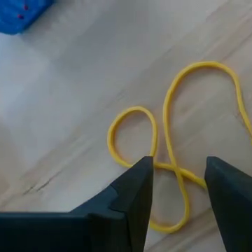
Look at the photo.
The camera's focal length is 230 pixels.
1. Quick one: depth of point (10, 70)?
15.6 cm.
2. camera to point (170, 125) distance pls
10.6 cm.
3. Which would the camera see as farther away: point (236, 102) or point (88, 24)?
Point (88, 24).
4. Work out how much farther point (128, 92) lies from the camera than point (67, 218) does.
8.1 cm.
